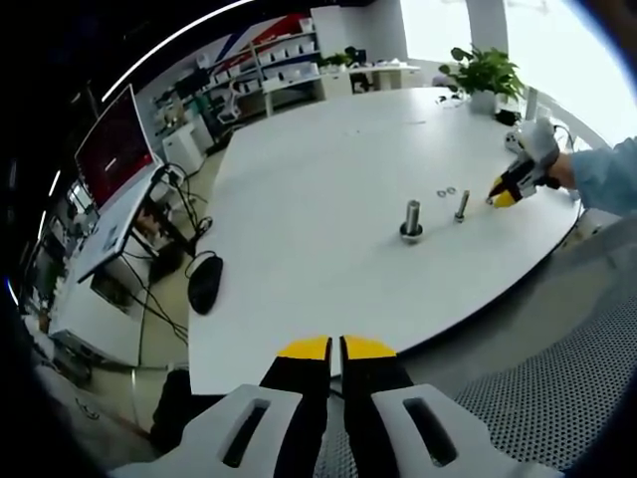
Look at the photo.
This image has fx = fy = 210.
[INFO] point (333, 78) camera range (m): 2.158
[INFO] point (287, 231) distance from lens (m): 0.381
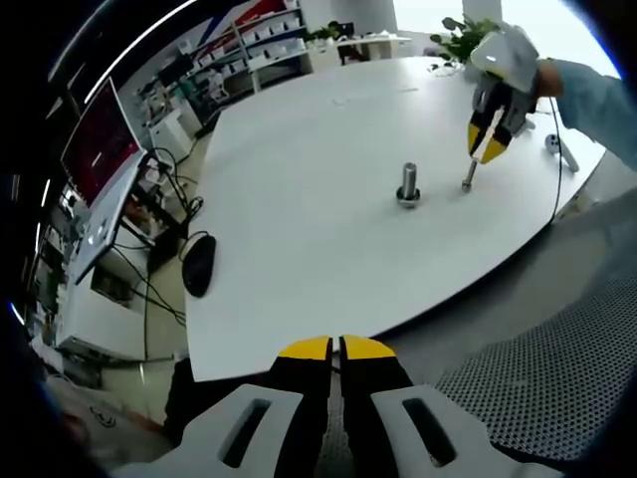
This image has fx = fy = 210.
[INFO] point (248, 346) camera range (m): 0.243
[INFO] point (387, 163) distance from lens (m): 0.355
